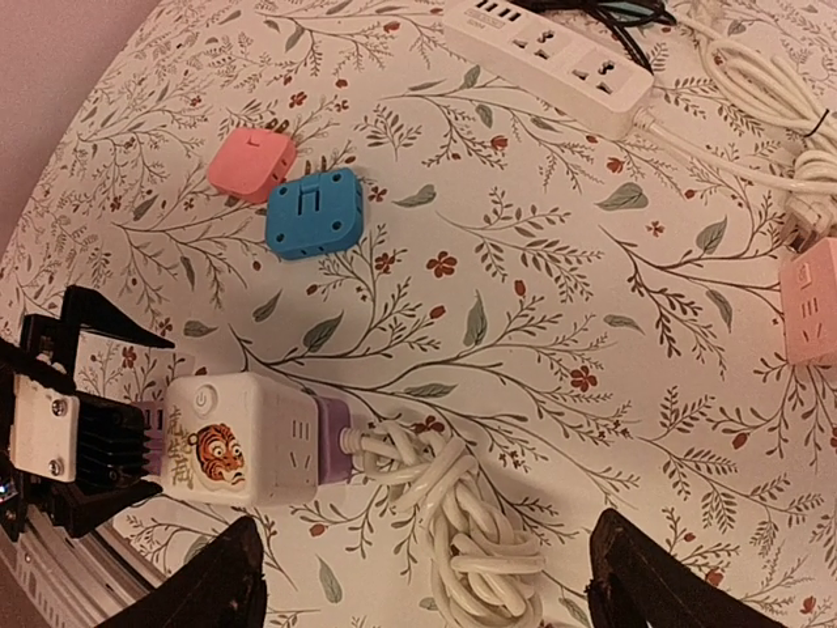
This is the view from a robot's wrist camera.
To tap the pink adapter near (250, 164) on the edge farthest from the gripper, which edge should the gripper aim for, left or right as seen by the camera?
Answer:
Left.
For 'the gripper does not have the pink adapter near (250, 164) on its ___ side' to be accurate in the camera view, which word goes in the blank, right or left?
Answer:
Right.
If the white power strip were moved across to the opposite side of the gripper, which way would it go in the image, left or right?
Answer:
Left.
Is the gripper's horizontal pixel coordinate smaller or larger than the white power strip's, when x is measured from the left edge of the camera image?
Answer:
Smaller.
